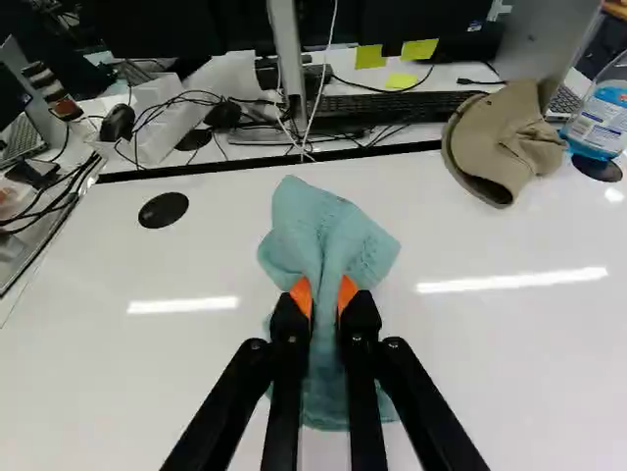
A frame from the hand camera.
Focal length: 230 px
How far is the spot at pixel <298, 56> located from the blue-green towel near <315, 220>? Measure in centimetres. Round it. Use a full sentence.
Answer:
The spot at pixel <298, 56> and the blue-green towel near <315, 220> are 40 centimetres apart.
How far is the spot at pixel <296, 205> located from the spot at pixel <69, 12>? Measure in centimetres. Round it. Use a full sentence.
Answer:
The spot at pixel <296, 205> and the spot at pixel <69, 12> are 632 centimetres apart.
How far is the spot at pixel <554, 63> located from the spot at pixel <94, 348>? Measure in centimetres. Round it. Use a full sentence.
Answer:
The spot at pixel <554, 63> and the spot at pixel <94, 348> are 91 centimetres apart.
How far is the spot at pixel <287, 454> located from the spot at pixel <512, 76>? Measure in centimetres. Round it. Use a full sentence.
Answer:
The spot at pixel <287, 454> and the spot at pixel <512, 76> are 86 centimetres apart.
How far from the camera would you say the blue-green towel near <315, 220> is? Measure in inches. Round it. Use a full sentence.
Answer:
The blue-green towel near <315, 220> sits 6 inches from the camera.
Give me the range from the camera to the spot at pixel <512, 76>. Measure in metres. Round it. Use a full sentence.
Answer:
In this image, the depth of the spot at pixel <512, 76> is roughly 0.58 metres.
